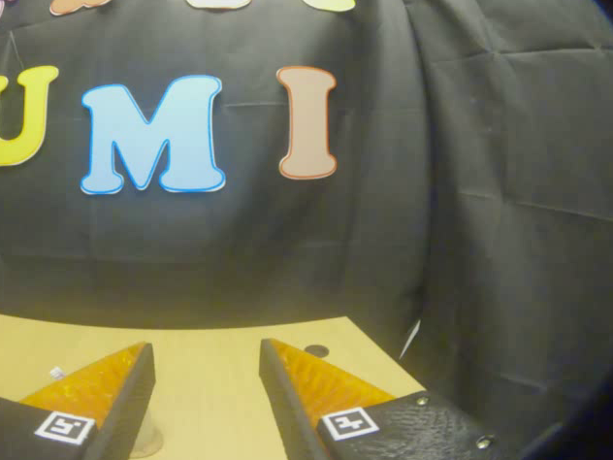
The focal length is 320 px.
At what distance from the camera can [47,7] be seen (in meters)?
0.446

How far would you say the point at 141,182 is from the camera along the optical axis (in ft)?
2.104

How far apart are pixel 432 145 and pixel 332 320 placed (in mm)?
585

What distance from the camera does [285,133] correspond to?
0.707 m

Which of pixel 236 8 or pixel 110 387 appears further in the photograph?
pixel 236 8

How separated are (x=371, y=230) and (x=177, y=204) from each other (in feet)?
1.606

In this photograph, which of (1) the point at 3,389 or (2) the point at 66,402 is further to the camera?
(1) the point at 3,389

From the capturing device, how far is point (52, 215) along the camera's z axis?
0.591 meters

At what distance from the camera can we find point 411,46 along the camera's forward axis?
73.5 cm

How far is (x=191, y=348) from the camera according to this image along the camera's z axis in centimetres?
59.1

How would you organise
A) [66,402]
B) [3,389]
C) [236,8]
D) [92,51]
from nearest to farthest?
[66,402] → [3,389] → [92,51] → [236,8]

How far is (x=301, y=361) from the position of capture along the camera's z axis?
12.8 centimetres

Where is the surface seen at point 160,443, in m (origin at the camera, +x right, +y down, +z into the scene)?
(-0.172, 0.362, 0.319)

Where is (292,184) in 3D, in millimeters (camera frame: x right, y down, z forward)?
(-31, -120, 732)

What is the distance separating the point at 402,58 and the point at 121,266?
98.9 cm

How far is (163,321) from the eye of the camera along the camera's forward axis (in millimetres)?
710

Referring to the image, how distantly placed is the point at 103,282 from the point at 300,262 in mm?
505

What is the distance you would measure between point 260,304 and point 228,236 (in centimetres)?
21.8

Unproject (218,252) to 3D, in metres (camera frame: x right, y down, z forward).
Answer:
(-0.205, 0.063, 0.714)

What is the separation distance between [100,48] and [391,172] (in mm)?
854

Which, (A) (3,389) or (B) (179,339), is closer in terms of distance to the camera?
(A) (3,389)

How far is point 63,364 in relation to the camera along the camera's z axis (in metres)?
0.420

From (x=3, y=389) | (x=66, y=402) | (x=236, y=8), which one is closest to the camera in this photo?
(x=66, y=402)
